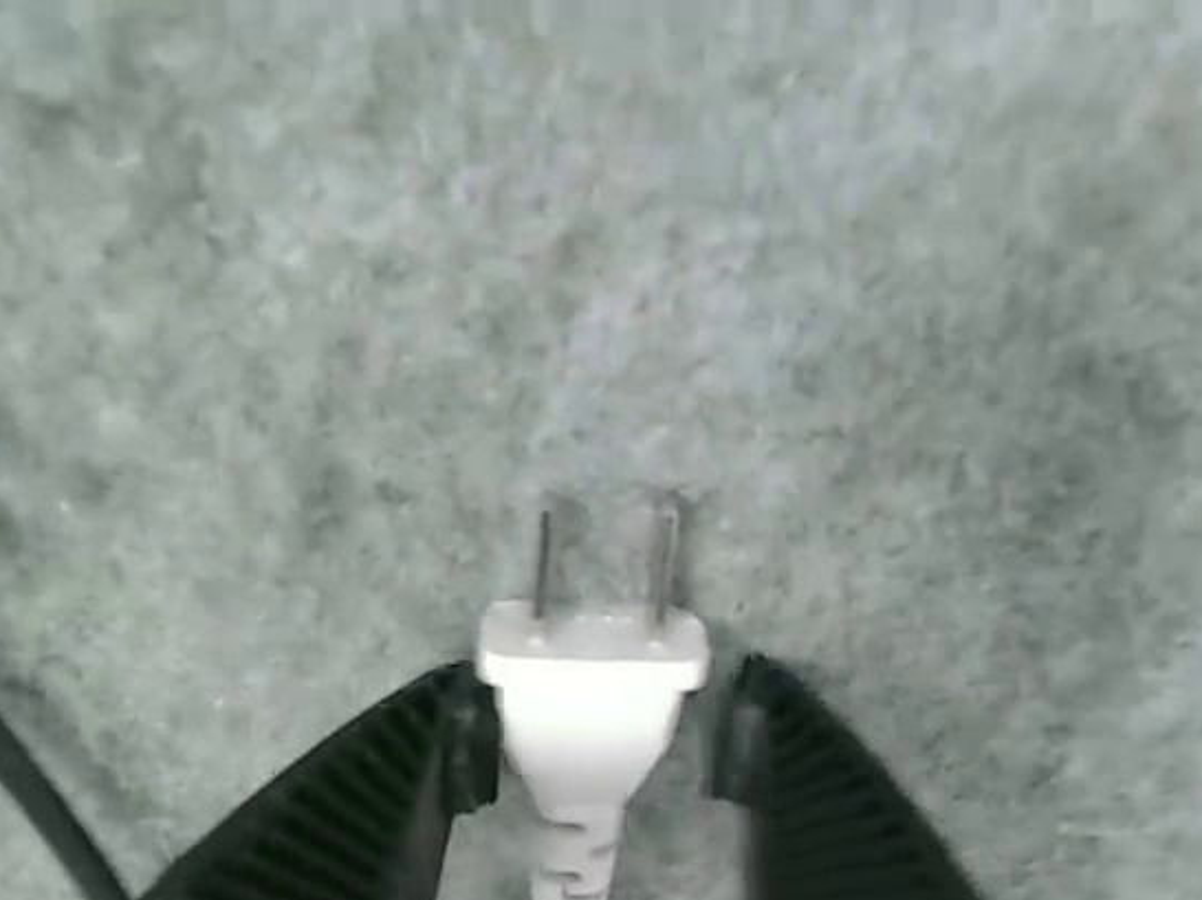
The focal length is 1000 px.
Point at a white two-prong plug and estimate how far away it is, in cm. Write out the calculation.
Location: (593, 683)
Opposite edges: (505, 728), (702, 683)
Apparent size = √((702 - 505)² + (728 - 683)²) = 202 px
Physical size ≈ 2.4 cm
Distance from the camera = focal length · physical size / apparent size = 1000 · 2.4 / 202 = 11.9 cm
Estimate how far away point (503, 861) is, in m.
0.14
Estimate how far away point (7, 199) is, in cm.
9.8
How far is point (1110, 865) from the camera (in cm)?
14.6
